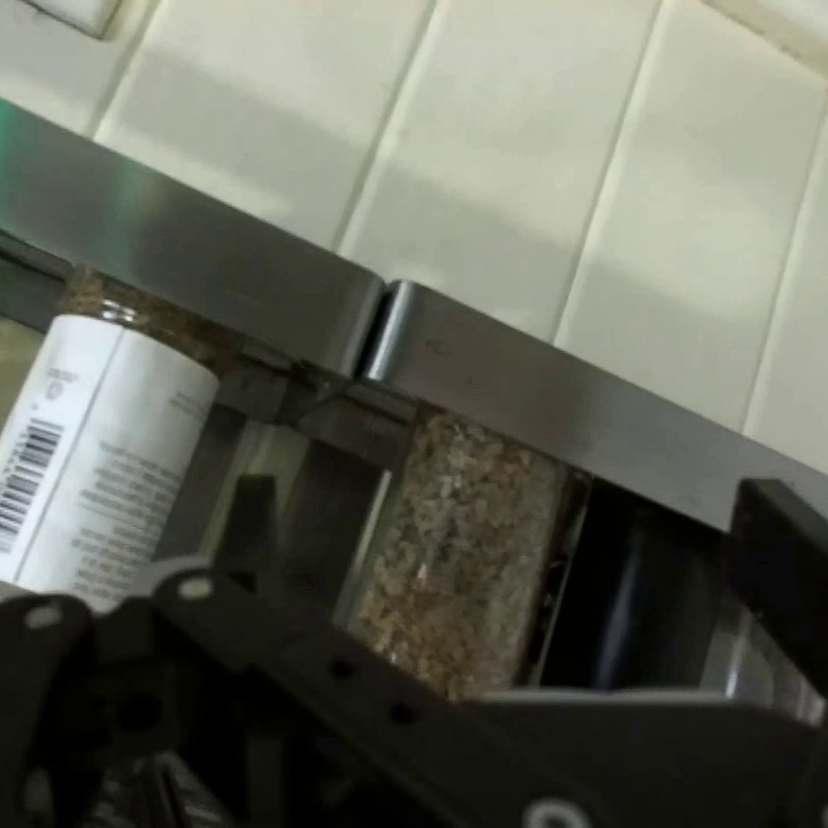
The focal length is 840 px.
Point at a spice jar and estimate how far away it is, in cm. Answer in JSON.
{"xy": [450, 584], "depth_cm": 18.6}
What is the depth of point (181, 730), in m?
0.117
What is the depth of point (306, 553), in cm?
26.0
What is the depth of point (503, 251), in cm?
29.2
